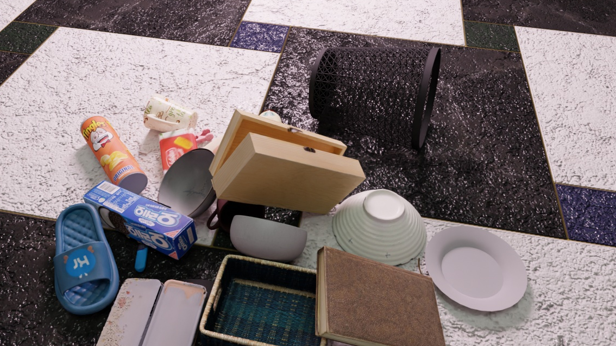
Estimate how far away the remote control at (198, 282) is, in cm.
84.1
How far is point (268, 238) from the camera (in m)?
0.818
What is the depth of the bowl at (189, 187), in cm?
95.1
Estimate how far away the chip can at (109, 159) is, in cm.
102.8
